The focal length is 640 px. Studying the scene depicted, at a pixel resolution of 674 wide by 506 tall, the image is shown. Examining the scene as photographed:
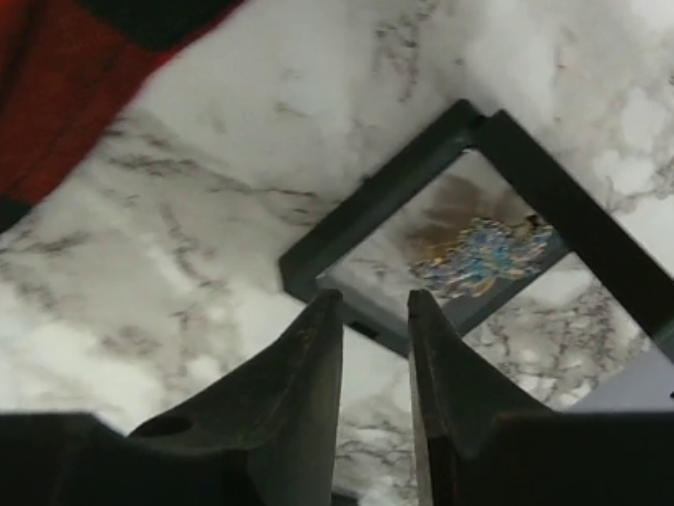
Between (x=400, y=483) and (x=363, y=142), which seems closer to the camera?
(x=363, y=142)

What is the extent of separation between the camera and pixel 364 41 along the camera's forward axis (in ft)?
0.46

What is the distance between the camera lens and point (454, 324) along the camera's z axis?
205mm

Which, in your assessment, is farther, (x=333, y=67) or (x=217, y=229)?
(x=217, y=229)

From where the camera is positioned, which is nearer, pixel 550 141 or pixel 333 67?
pixel 333 67

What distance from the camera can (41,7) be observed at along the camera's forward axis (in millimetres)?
114

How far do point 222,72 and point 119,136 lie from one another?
0.03m

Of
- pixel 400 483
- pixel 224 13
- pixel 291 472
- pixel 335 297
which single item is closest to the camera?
pixel 291 472

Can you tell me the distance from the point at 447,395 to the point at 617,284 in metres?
0.04

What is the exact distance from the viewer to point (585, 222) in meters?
0.12

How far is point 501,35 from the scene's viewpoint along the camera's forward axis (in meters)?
0.15

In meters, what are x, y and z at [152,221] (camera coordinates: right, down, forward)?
(-0.044, -0.008, 0.158)

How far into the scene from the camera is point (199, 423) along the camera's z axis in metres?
0.08

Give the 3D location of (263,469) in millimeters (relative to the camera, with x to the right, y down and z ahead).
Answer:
(-8, 25, 77)

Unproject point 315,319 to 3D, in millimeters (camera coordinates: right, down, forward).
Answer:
(-4, 13, 125)

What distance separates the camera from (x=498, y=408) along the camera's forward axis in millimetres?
79

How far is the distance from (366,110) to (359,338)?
86mm

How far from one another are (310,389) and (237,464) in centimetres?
4.5

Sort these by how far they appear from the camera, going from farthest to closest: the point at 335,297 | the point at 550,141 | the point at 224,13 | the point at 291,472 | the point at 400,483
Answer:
the point at 400,483 > the point at 550,141 > the point at 335,297 > the point at 224,13 > the point at 291,472

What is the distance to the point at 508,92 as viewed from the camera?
16.0cm

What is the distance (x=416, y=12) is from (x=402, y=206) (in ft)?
0.16

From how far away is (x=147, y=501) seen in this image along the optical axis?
0.163ft

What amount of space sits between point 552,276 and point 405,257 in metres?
0.06
